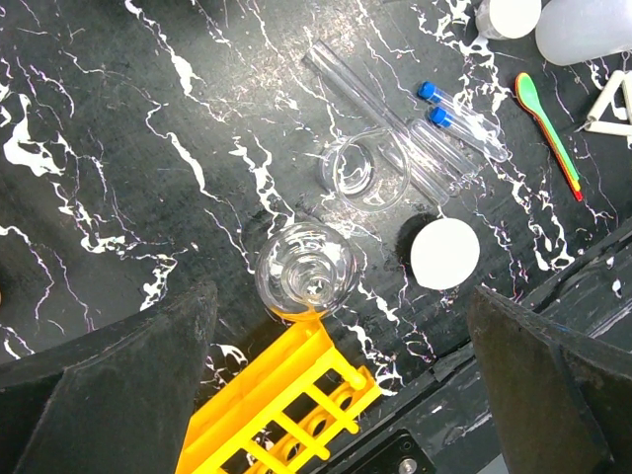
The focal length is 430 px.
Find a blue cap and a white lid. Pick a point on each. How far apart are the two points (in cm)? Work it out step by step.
Blue cap: at (439, 118), depth ~ 36.7 cm
White lid: at (445, 244), depth ~ 37.9 cm
Difference in the image plane ~ 10.9 cm
Depth difference = 37.9 - 36.7 = 1.2 cm
Total distance = sqrt(difference in the image plane**2 + depth difference**2) = sqrt(10.9**2 + 1.2**2) = 11.0 cm
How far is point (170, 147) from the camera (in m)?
0.33
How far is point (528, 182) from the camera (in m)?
0.41
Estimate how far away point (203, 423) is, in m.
0.36
